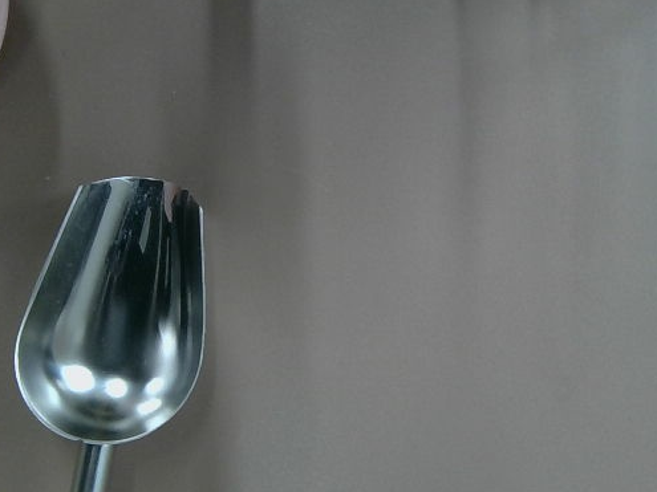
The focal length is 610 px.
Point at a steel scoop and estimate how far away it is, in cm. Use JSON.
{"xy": [122, 313], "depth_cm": 33.5}
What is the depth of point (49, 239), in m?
0.359
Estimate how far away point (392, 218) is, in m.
0.369
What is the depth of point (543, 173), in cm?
37.2
